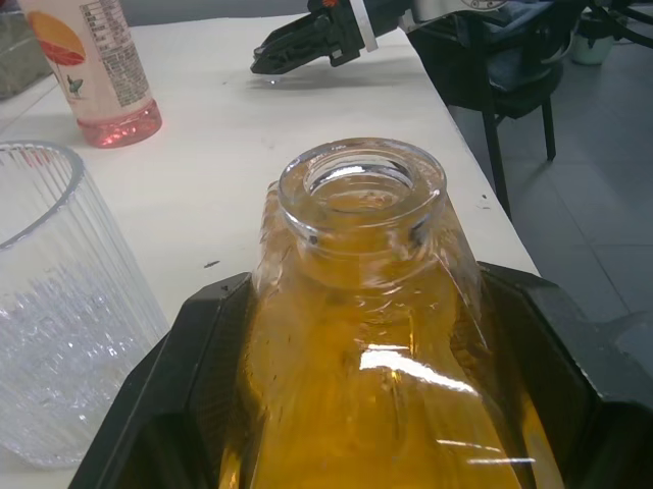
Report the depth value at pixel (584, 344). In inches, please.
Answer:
The camera is 2.4 inches from pixel (584, 344).
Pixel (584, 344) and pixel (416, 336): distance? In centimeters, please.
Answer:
About 2.6 centimeters.
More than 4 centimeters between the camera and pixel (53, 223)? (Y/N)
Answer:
Y.
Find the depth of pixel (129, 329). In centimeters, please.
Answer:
Looks like 12.9 centimeters.
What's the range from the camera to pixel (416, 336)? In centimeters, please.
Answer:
Approximately 7.2 centimeters.
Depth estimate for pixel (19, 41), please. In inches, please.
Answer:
Estimated at 16.2 inches.
